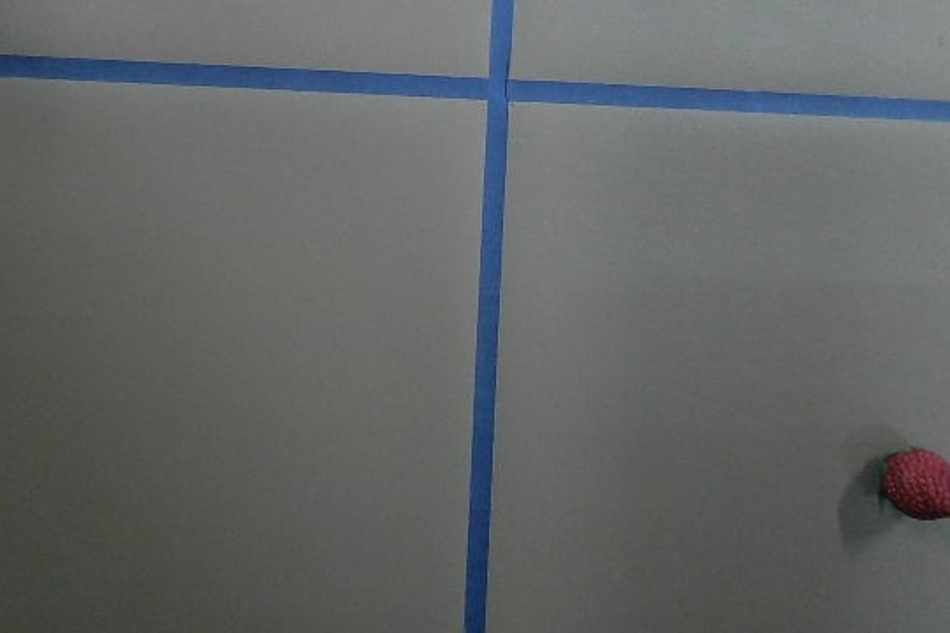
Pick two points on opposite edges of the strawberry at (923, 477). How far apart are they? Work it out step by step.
Actual size ≈ 3.0 cm
Edge pixels: (923, 449), (923, 519)
Apparent size = 519 − 449 = 70 px
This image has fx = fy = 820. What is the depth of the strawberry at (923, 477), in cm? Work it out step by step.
Depth = focal length × actual size ÷ apparent size = 820 × 3.0 ÷ 70 = 35.1 cm
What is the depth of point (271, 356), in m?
0.373
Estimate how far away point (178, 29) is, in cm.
36.9
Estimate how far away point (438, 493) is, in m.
0.377
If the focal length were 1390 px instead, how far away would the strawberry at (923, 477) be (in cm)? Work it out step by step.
Depth = focal length × actual size ÷ apparent size = 1390 × 3.0 ÷ 70 = 59.6 cm
